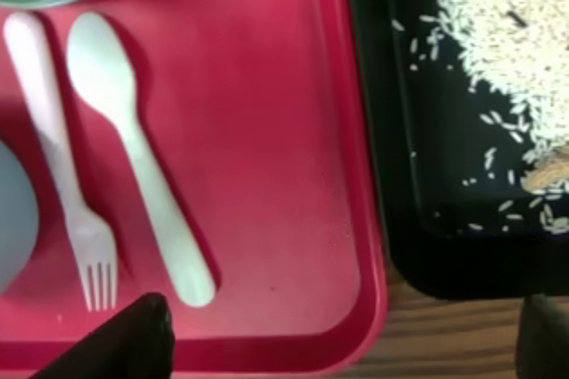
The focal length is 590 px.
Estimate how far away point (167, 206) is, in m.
0.295
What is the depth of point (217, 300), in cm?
30.6
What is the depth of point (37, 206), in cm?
31.4
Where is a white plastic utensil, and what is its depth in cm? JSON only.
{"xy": [102, 73], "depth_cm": 28.4}
